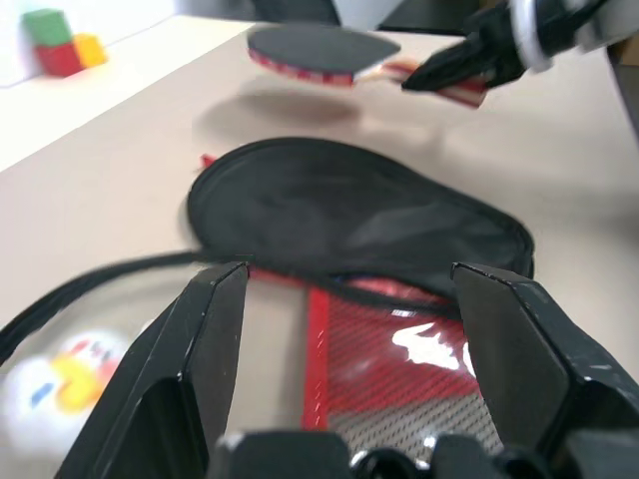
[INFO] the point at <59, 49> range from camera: 604 mm.
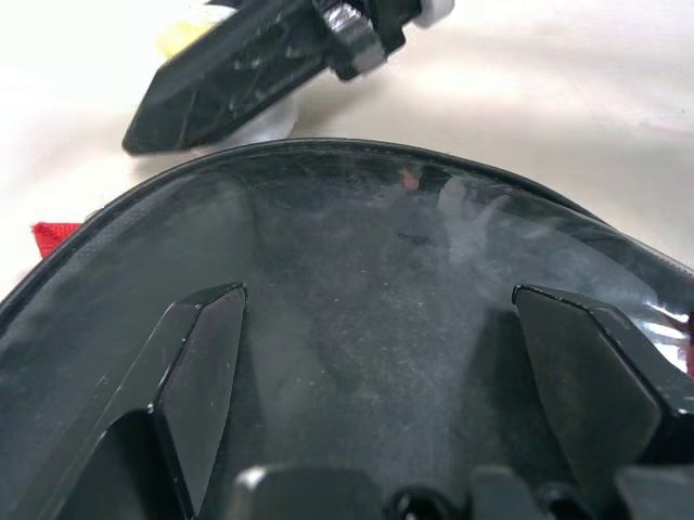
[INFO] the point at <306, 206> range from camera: 127 mm.
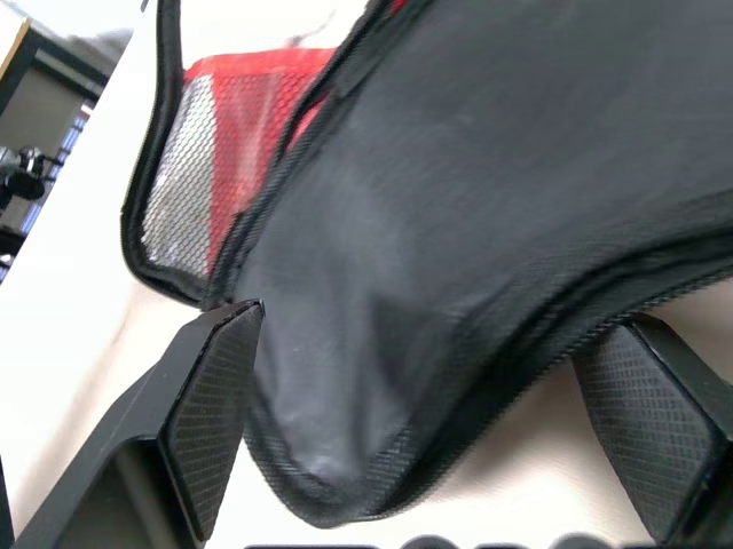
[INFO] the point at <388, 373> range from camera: 119 mm.
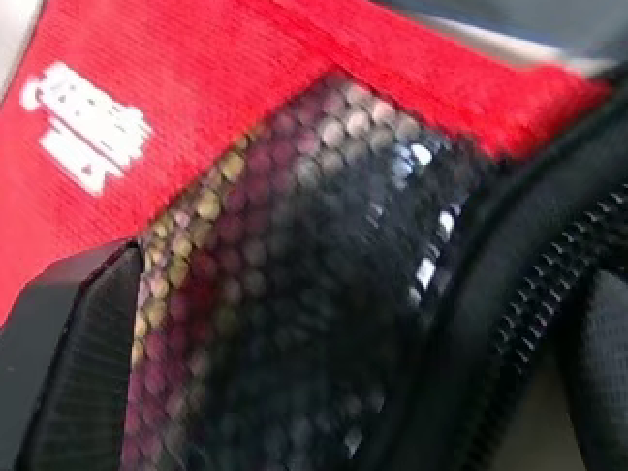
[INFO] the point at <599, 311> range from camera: 83 mm.
